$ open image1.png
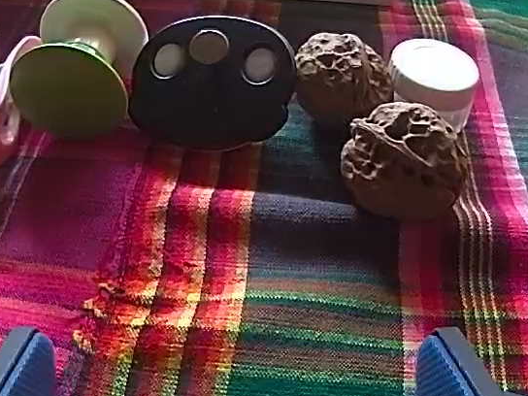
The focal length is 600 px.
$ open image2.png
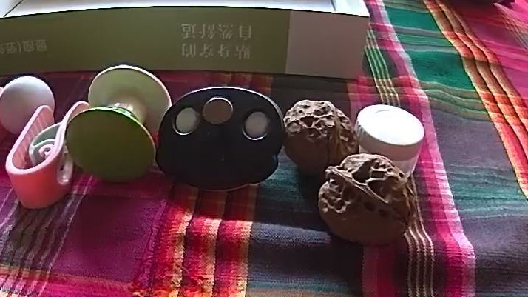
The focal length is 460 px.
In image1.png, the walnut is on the right.
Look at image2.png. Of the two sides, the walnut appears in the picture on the right.
